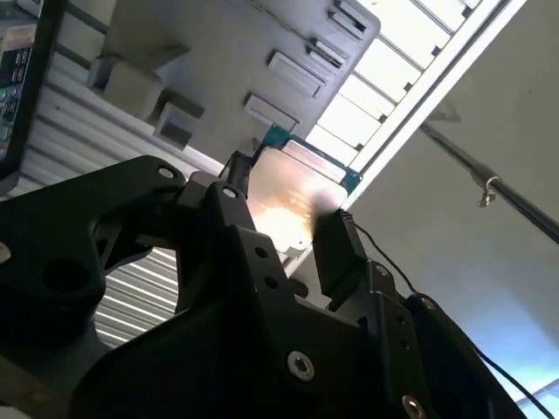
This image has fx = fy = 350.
Seen from the camera, the cpu at column 293, row 196 lies at a depth of 145 mm.
In this image, the depth of point column 88, row 67 is roughly 341 mm.
The z-distance from the camera to point column 354, row 296 is 111 mm.
Depth comparison of point column 521, row 261 and point column 84, row 66: the farther is point column 521, row 261.
The depth of point column 500, row 209 exceeds that of point column 278, row 157 by 1294 mm.
